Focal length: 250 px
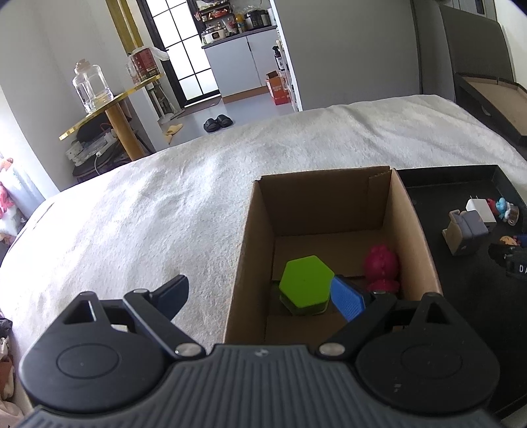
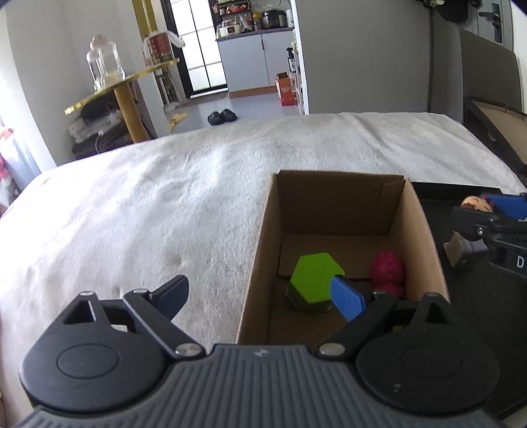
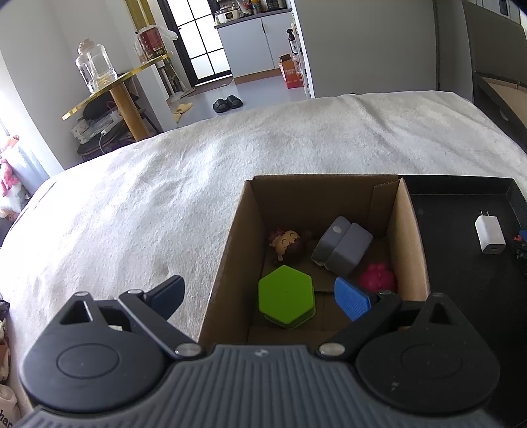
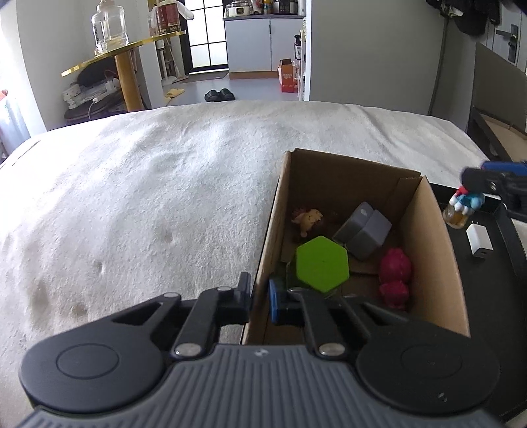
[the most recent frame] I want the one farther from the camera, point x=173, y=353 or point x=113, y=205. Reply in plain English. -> Ranking point x=173, y=353 and point x=113, y=205 by depth, the farther comes out as point x=113, y=205.
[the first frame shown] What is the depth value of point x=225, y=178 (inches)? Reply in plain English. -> The picture puts point x=225, y=178 at a depth of 19.5 inches.
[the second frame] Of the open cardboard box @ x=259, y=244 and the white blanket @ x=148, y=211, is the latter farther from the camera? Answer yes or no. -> yes
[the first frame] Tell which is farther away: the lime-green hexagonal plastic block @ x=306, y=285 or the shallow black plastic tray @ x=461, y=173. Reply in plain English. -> Of the lime-green hexagonal plastic block @ x=306, y=285 and the shallow black plastic tray @ x=461, y=173, the more remote from the camera is the shallow black plastic tray.
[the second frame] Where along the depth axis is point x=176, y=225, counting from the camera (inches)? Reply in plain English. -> Point x=176, y=225 lies at roughly 14.7 inches from the camera.
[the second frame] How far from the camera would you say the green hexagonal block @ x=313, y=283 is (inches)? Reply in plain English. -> Along the camera's viewing axis, the green hexagonal block @ x=313, y=283 is 8.0 inches out.
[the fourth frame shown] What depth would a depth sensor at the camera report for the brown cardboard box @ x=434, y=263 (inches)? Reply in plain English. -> Seen from the camera, the brown cardboard box @ x=434, y=263 lies at a depth of 6.5 inches.
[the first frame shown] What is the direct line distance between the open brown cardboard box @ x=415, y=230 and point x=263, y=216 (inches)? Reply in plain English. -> A straight line from the open brown cardboard box @ x=415, y=230 to point x=263, y=216 would be 6.1 inches long.
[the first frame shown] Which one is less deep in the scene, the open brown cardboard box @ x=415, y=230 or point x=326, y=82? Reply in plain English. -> Of the open brown cardboard box @ x=415, y=230 and point x=326, y=82, nearest the camera position is the open brown cardboard box @ x=415, y=230.
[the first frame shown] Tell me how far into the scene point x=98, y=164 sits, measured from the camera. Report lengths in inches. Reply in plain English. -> Point x=98, y=164 lies at roughly 45.9 inches from the camera.
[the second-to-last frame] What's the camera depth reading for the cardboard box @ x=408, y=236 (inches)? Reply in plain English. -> The depth at the cardboard box @ x=408, y=236 is 6.6 inches.
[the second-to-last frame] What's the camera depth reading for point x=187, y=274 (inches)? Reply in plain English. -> Looking through the camera, point x=187, y=274 is about 11.6 inches away.
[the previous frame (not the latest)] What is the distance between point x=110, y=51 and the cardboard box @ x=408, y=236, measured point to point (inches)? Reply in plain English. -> The distance of point x=110, y=51 from the cardboard box @ x=408, y=236 is about 72.9 inches.
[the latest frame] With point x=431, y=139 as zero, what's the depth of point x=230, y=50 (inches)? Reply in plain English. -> Relative to the camera, point x=230, y=50 is deeper than point x=431, y=139 by 67.1 inches.
